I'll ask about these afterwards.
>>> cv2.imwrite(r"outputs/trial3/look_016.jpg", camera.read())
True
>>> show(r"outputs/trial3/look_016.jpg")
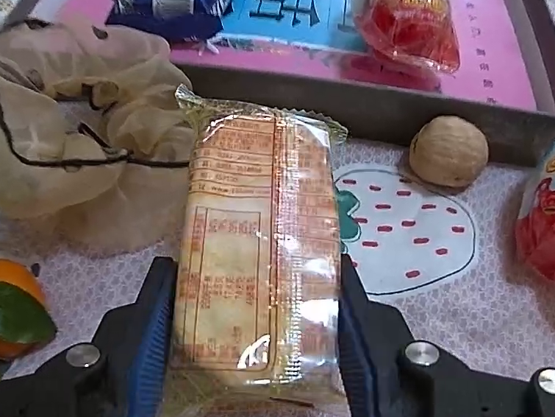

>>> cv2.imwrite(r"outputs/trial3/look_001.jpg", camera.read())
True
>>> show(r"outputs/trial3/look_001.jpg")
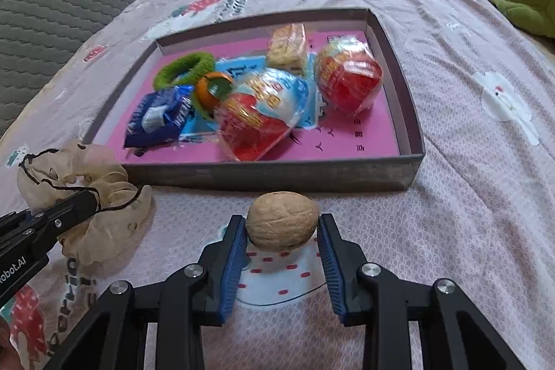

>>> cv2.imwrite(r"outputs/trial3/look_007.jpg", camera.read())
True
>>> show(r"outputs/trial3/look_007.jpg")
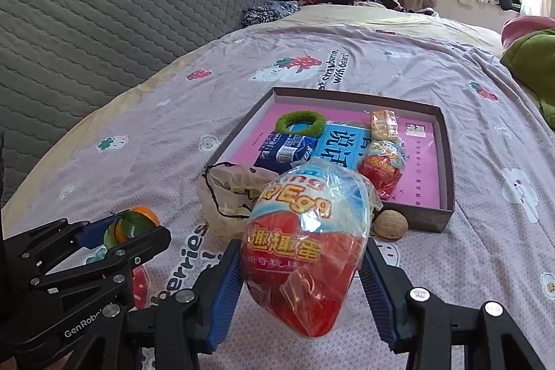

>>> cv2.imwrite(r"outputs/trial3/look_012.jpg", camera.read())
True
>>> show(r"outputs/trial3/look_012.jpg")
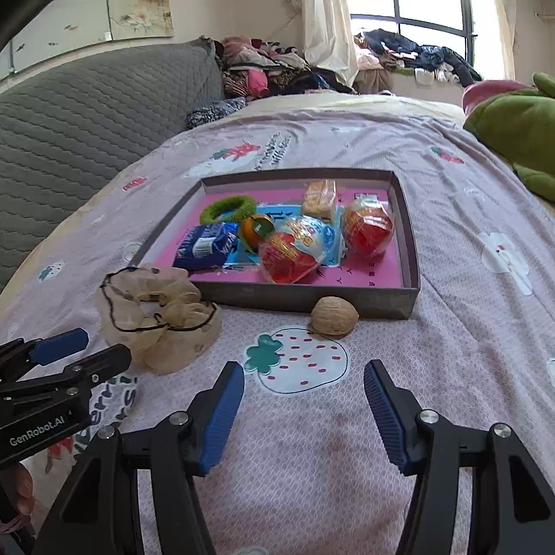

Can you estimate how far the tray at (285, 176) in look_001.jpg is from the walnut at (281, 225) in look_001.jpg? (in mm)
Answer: 48 millimetres
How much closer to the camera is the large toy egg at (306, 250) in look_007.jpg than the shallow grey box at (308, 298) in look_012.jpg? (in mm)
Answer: 117 millimetres
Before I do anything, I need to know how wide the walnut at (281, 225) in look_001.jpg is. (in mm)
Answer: 33 millimetres
